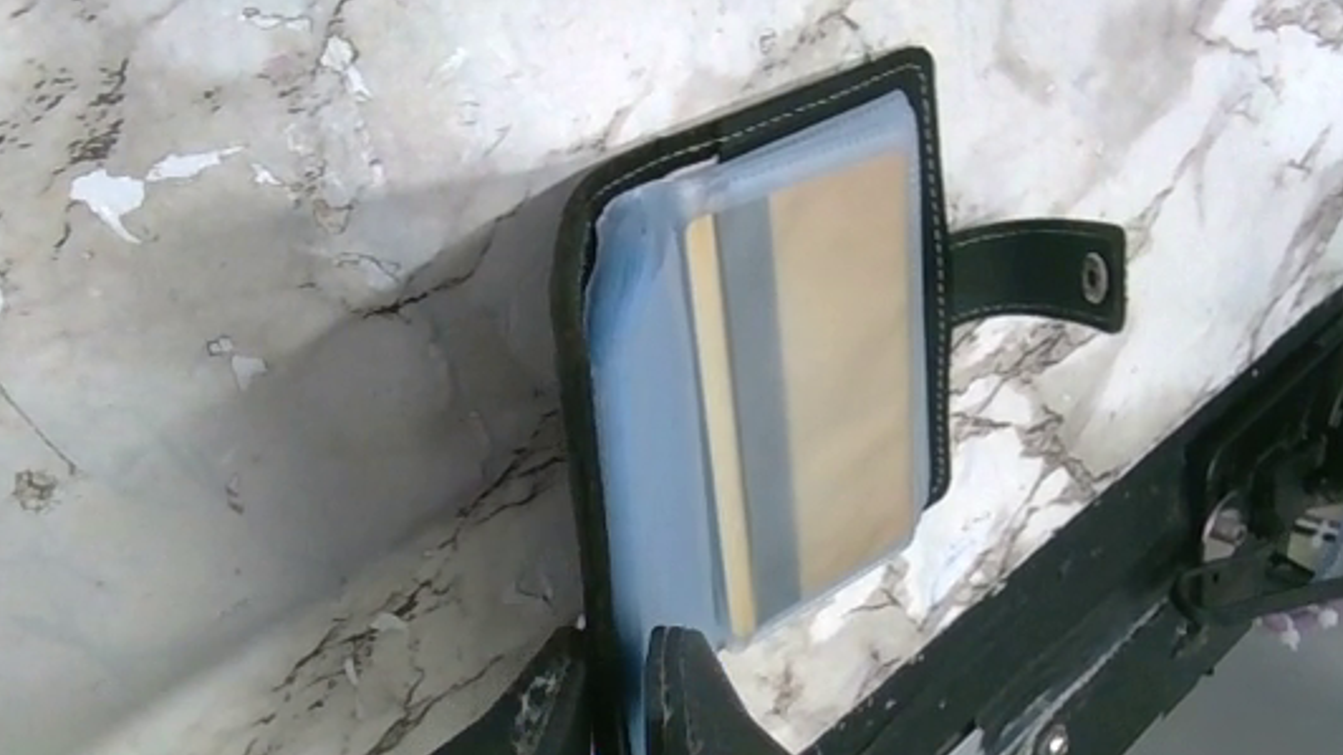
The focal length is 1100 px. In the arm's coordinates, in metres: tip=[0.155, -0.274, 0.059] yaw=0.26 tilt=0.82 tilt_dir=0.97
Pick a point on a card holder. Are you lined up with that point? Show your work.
Card holder: at (1038, 266)
Where the gripper would land if it went straight down: (455, 544)
Gap right in the image ≈ 0.123 m
Gap up in the image ≈ 0.038 m
Image right, in the arm's axes = (cos(yaw), sin(yaw)) = (cos(0.26), sin(0.26)) = (0.966, 0.257)
Image up, in the arm's axes = (-sin(yaw), cos(yaw)) = (-0.257, 0.966)
Move = gap right × image right + gap up × image up = 0.123 × (0.966, 0.257) + 0.038 × (-0.257, 0.966) = (0.109, 0.068) m
New position = tip + move = (0.155, -0.274) + (0.109, 0.068) = (0.264, -0.206) m
Distance to move = √(0.109² + 0.068²) = 0.128 m
Lined up (within 0.02 m)? 0.128 ≥ 0.02, so no
